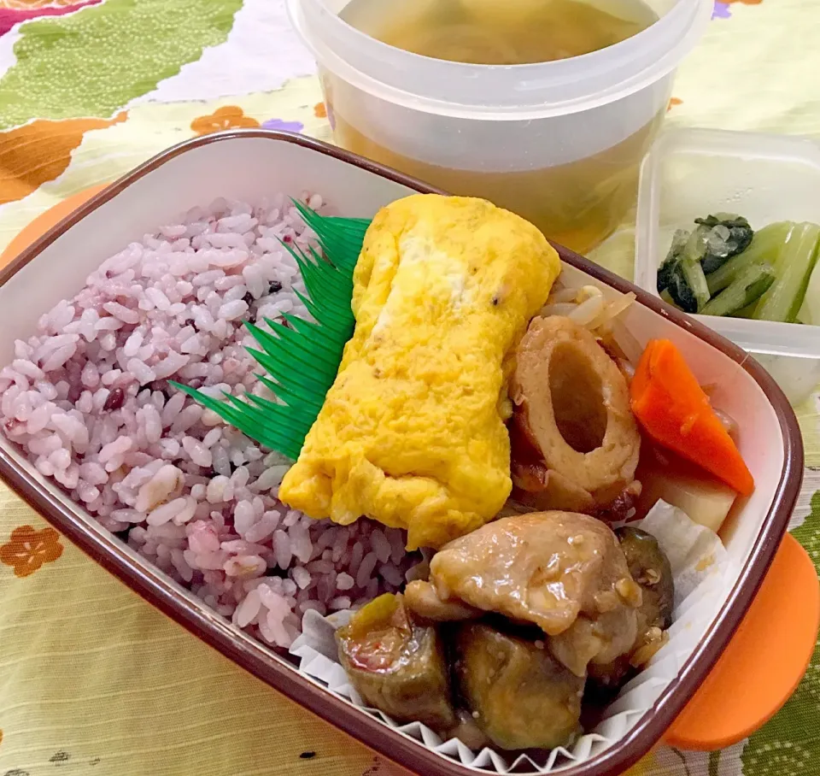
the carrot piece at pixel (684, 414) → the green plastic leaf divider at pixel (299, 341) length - 4 inches
